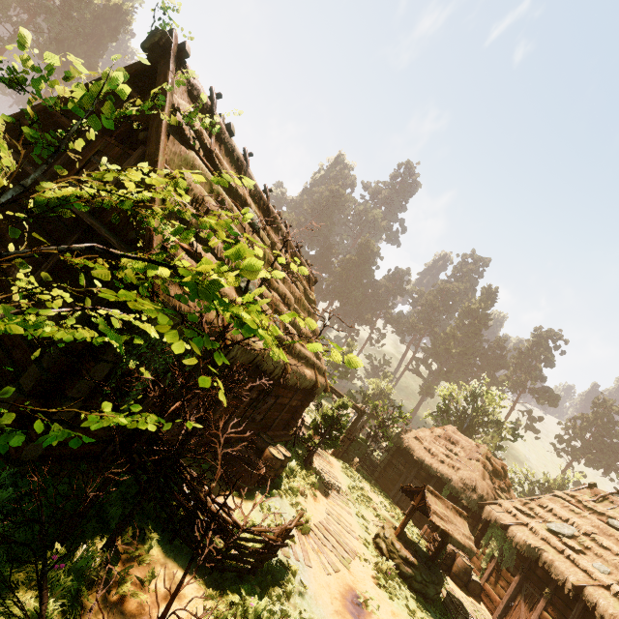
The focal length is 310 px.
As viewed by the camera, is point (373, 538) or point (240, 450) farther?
point (373, 538)

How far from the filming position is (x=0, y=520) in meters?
4.02

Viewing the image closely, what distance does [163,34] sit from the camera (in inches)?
260

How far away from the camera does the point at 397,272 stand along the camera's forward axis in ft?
233

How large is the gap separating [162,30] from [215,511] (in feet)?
31.8

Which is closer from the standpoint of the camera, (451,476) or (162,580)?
(162,580)

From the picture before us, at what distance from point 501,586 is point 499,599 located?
19.1 inches

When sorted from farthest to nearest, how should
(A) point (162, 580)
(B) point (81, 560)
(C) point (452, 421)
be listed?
(C) point (452, 421) → (A) point (162, 580) → (B) point (81, 560)

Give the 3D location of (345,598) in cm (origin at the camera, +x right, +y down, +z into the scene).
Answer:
(91, 722, 774)

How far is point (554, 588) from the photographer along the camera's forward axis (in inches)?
473

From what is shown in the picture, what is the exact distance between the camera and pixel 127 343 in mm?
5004

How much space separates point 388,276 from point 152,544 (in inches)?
2739

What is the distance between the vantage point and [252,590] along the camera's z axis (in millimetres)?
5508

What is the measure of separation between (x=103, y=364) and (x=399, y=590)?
11.2m

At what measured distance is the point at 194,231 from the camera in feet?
7.20

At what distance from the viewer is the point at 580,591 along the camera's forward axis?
35.9 ft

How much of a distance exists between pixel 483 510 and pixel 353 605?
42.7 ft

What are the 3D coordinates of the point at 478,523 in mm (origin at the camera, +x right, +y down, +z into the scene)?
(9134, 11594, 16750)

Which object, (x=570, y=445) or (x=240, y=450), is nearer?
(x=240, y=450)

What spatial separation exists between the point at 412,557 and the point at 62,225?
1385 centimetres

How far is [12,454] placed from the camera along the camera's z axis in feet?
14.9

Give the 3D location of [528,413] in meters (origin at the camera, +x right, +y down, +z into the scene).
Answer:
(39.53, 18.76, 55.84)

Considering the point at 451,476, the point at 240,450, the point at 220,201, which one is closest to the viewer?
the point at 220,201
